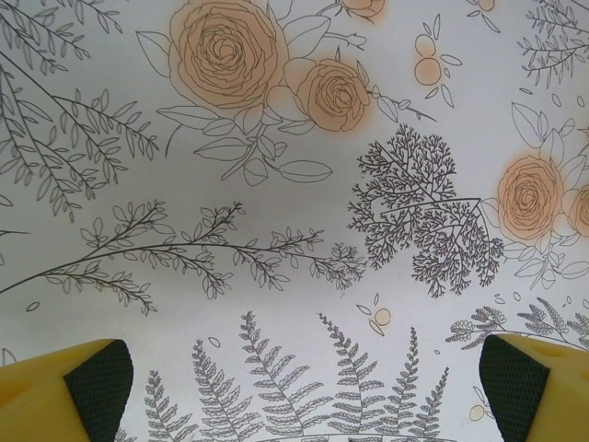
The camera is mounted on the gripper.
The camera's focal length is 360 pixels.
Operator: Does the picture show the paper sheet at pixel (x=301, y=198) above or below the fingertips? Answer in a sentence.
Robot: In the picture, the paper sheet at pixel (x=301, y=198) is above the fingertips.
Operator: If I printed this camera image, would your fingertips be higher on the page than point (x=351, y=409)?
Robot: Yes.
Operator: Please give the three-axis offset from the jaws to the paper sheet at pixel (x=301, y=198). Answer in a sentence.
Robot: It's 0.001 m left, 0.021 m up and 0.055 m forward.
